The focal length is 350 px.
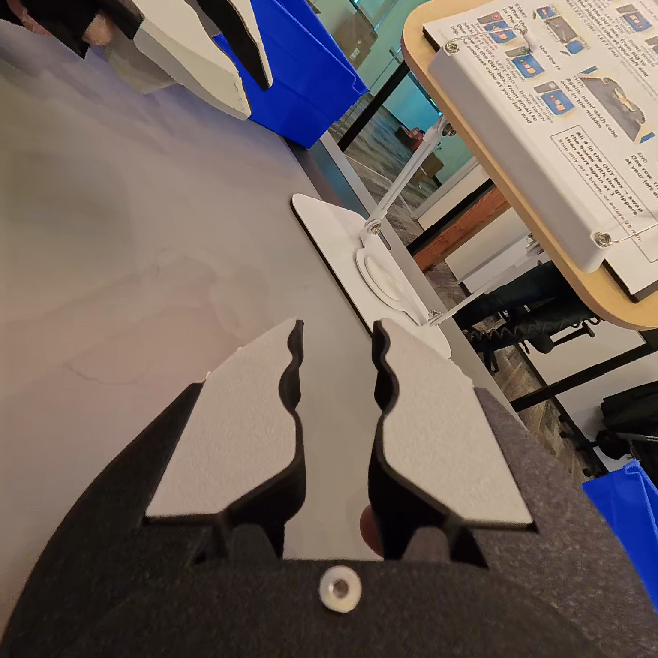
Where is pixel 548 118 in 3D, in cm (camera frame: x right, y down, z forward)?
(18.1, -17.0, 29.2)

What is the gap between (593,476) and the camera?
3341 millimetres

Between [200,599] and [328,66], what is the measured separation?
0.46 m

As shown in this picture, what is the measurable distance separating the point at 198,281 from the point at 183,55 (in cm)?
10.5

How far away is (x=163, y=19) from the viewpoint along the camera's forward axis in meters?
0.15

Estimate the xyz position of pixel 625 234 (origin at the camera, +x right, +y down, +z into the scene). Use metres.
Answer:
(0.224, -0.069, 0.261)

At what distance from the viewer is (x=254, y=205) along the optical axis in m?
0.31

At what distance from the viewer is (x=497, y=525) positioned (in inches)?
2.30

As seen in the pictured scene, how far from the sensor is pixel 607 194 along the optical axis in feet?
0.89

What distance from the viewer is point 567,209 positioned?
9.71 inches

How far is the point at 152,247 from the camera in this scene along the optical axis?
0.20 meters

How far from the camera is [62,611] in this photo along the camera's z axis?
0.05 metres

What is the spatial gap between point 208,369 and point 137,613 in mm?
142

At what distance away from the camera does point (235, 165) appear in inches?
12.83

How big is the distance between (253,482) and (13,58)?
11.38 inches

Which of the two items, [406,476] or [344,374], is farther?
[344,374]

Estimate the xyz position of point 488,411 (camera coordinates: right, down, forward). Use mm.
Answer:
(39, 21, 83)

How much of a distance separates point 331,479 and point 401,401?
0.13 meters

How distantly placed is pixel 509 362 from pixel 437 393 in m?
4.01
